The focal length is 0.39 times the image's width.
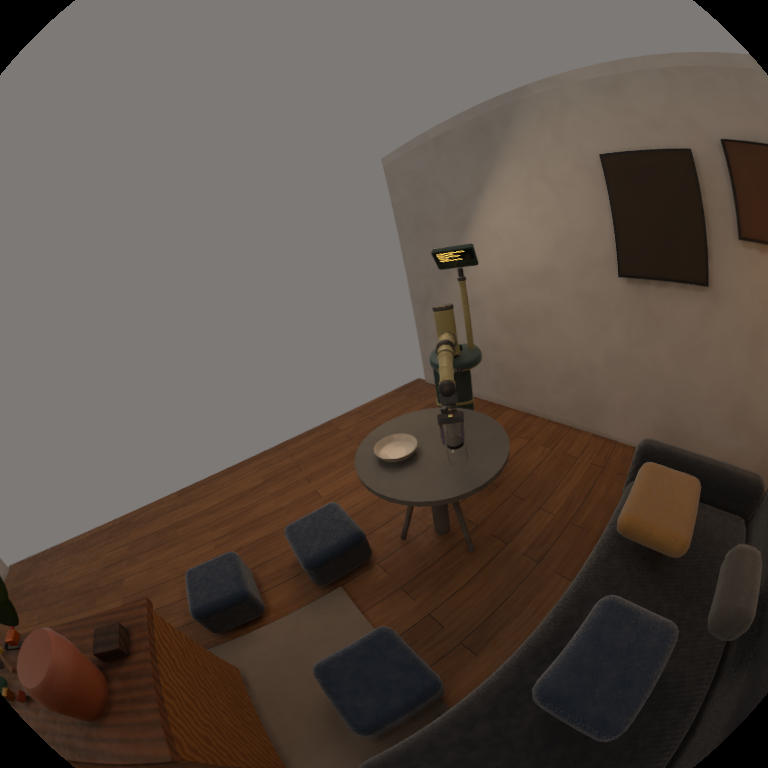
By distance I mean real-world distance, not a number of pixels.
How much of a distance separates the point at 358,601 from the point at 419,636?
1.345 ft

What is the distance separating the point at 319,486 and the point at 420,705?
1.92 meters

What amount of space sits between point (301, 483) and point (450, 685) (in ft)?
6.60

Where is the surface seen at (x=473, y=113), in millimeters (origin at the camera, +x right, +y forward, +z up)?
(791, 1768, 2392)

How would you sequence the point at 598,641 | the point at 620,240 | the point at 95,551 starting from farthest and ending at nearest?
1. the point at 95,551
2. the point at 620,240
3. the point at 598,641

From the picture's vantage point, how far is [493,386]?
302.2cm

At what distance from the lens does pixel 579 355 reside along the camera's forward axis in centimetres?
206.7

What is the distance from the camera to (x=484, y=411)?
2976 millimetres

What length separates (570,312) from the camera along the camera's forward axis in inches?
78.83

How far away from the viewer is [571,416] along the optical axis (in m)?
2.32

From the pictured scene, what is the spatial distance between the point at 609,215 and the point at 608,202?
0.10 m

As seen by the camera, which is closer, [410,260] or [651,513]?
[651,513]

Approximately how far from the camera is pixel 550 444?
2219 mm

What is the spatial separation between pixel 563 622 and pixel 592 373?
76.25 inches

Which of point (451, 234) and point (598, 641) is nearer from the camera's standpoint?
point (598, 641)

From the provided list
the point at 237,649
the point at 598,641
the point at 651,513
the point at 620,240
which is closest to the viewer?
the point at 598,641

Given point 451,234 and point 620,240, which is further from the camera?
point 451,234

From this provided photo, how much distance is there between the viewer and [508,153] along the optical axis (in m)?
1.77

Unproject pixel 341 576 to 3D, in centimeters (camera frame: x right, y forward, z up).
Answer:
(-25.7, 152.6, -116.5)

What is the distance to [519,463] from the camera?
6.973 ft

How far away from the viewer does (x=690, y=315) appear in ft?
3.84

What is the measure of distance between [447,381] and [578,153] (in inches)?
77.96

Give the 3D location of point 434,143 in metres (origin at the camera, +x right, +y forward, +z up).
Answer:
(0.504, 2.256, 2.400)
